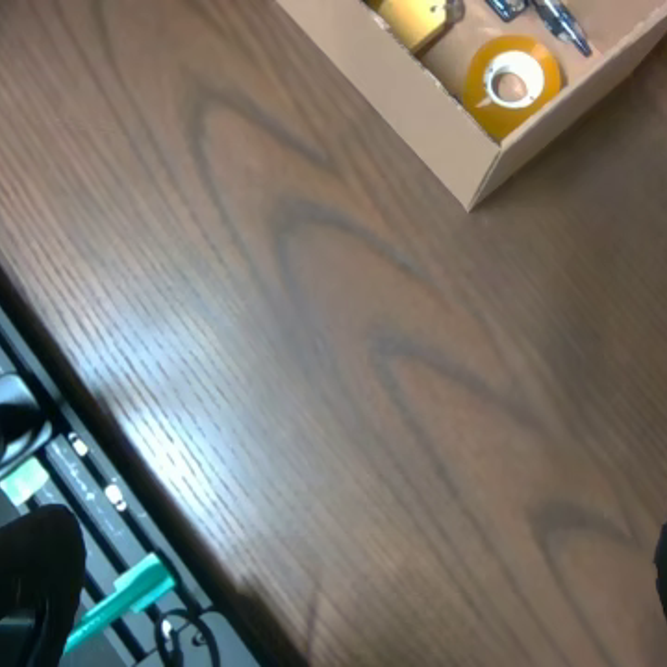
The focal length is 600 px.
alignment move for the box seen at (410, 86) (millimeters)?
22 mm to the right and 58 mm up should do it.
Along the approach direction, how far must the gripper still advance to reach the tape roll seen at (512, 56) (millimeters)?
Around 322 mm to go.
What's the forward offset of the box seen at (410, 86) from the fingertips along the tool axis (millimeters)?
Approximately 243 mm.
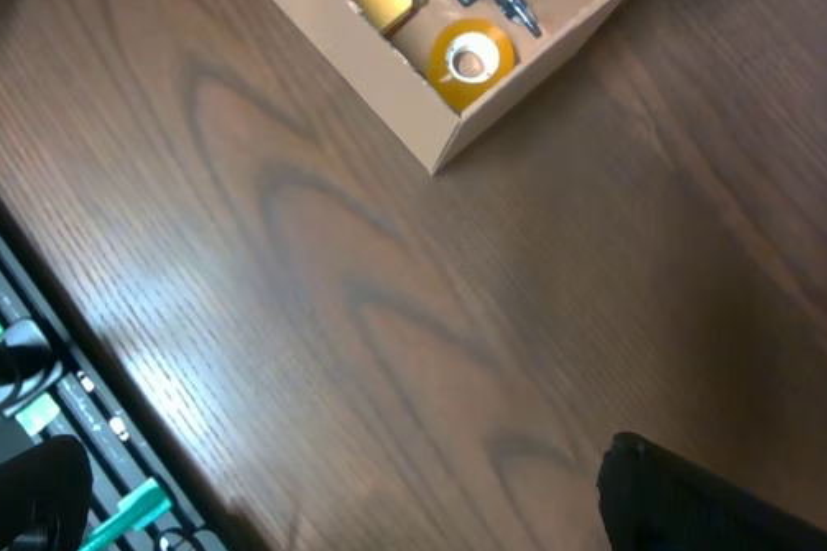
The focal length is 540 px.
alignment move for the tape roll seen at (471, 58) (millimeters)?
88 mm to the right and 59 mm up should do it.
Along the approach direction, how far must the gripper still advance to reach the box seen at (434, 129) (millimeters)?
Around 229 mm to go.
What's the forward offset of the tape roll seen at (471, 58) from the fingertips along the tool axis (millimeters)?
Approximately 316 mm.
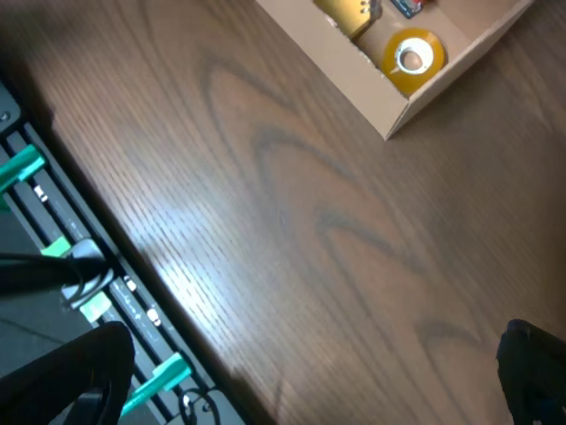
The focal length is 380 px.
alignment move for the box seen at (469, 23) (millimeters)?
152 mm to the right and 84 mm up should do it.
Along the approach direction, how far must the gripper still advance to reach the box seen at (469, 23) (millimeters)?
Around 340 mm to go.
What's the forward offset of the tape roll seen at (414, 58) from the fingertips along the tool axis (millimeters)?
Approximately 315 mm.
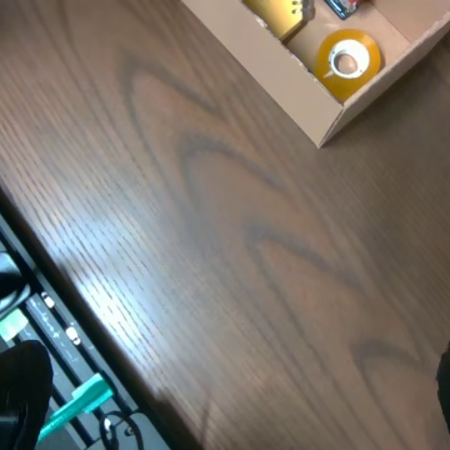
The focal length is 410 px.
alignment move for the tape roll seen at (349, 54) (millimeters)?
96 mm to the right and 59 mm up should do it.
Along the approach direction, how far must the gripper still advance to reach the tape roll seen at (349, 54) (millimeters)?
Around 318 mm to go.
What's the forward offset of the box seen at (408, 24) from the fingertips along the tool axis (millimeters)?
Approximately 341 mm.
